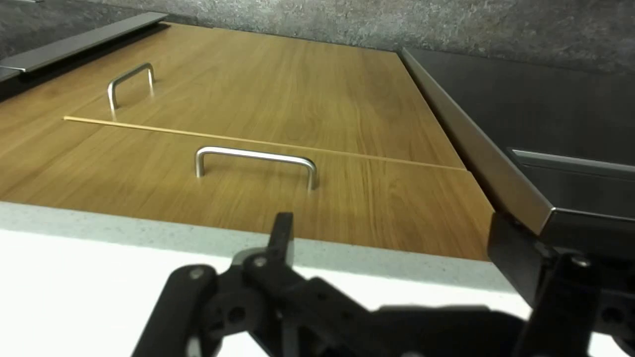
What is the distance between the camera and the spot at pixel 138,199? A rough figure will do. ~29 centimetres
Looking at this photo, is the spot at pixel 585,322 or the spot at pixel 68,288 farther from where the picture was taken? The spot at pixel 68,288
Depth to the spot at pixel 562,56, please. A rough figure will do. ~98 centimetres
Can you tell me which is farther away, the spot at pixel 303,129 or the spot at pixel 601,325? The spot at pixel 303,129
Please compute the straight-line distance between the spot at pixel 585,322 and the spot at pixel 601,325. A rough figure will do. ~4 centimetres
Length of the straight line joining the spot at pixel 303,129 and the spot at pixel 589,312? A rough figure will do. ~38 centimetres
From where this photo was taken, how far away is the spot at pixel 589,312? A rough figure will do. ~9 centimetres
